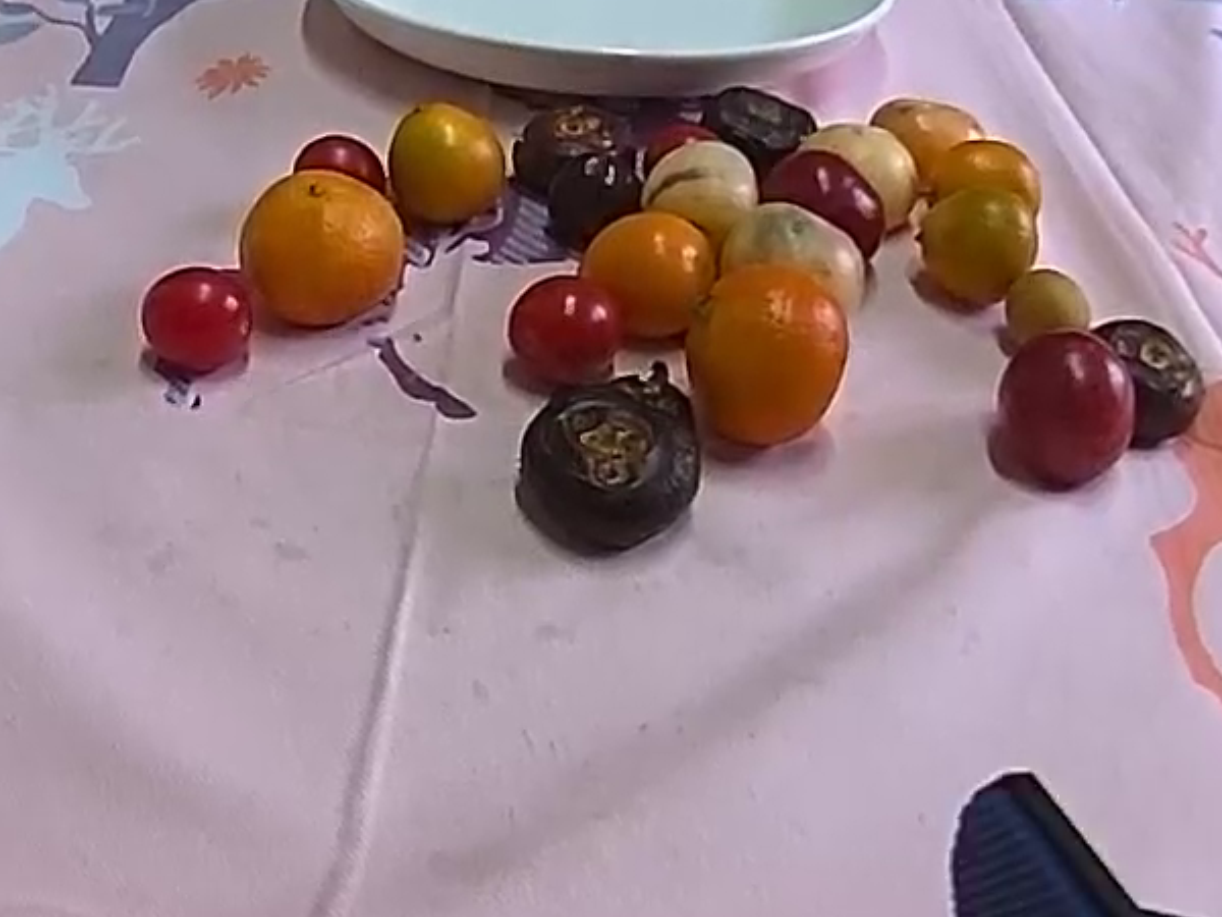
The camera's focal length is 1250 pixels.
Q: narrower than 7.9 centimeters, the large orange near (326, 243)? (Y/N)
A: Y
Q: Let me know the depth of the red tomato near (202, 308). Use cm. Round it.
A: 34 centimeters
